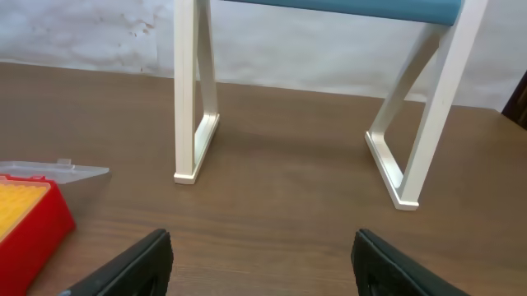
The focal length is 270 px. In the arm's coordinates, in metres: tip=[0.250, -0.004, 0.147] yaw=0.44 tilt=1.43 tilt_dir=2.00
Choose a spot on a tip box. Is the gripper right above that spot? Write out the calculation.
Tip box: at (24, 218)
Spot straight below the gripper: below the image
Gap right in the image ≈ -0.184 m
Gap up in the image ≈ 0.078 m
Image right, in the arm's axes = (cos(yaw), sin(yaw)) = (cos(0.44), sin(0.44)) = (0.905, 0.426)
Image up, in the arm's axes = (-sin(yaw), cos(yaw)) = (-0.426, 0.905)
Move = gap right * image right + gap up * image up = -0.184 * (0.905, 0.426) + 0.078 * (-0.426, 0.905) = (-0.200, -0.008) m
Goal = tip + move = (0.250, -0.004) + (-0.200, -0.008) = (0.050, -0.012) m
Length of the move = sqrt((-0.200)^2 + (-0.008)^2) = 0.200 m
Lined up (within 0.02 m)? 0.200 >= 0.02, so no
